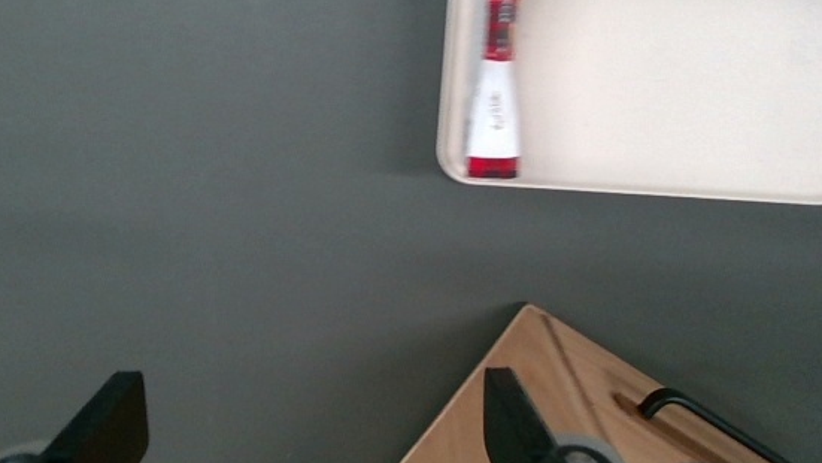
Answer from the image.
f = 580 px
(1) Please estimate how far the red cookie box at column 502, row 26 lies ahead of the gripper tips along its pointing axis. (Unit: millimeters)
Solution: Looks like 271 millimeters.
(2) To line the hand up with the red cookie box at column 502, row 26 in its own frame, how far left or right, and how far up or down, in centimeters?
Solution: To line the gripper up with the red cookie box at column 502, row 26 in its own frame, it should move 11.9 centimeters right and 12.6 centimeters up.
